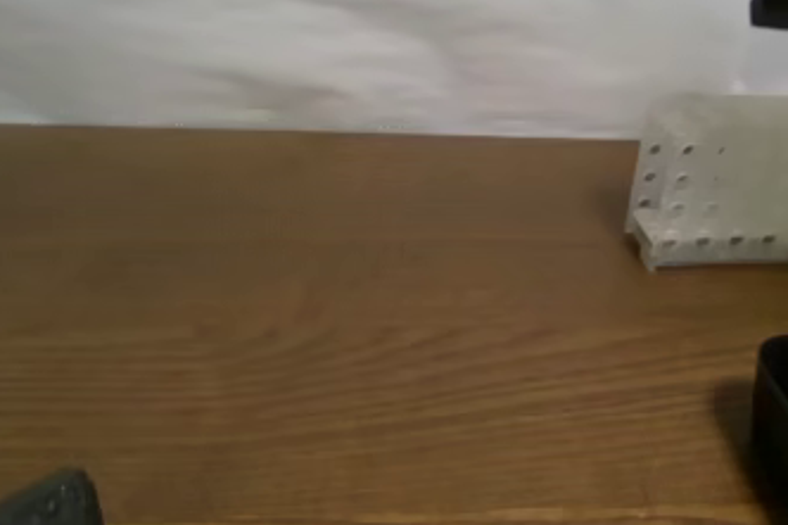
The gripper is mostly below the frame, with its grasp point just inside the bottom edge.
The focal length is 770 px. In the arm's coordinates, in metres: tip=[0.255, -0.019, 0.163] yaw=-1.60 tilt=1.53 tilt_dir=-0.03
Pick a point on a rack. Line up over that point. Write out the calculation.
Rack: at (786, 181)
Where the gripper would land: below the picture
Error right in the picture ~ 0.174 m
Error up in the picture ~ 0.362 m
Picture right, in the arm's axes = (cos(yaw), sin(yaw)) = (cos(-1.60), sin(-1.60)) = (-0.029, -1.000)
Picture up, in the arm's axes = (-sin(yaw), cos(yaw)) = (1.000, -0.029)
Move = error right * picture right + error up * picture up = 0.174 * (-0.029, -1.000) + 0.362 * (1.000, -0.029) = (0.357, -0.184) m
Goal = tip + move = (0.255, -0.019) + (0.357, -0.184) = (0.612, -0.203) m
Distance to move = sqrt(0.357**2 + (-0.184)**2) = 0.402 m
Lined up already (within 0.02 m)? 0.402 >= 0.02, so no
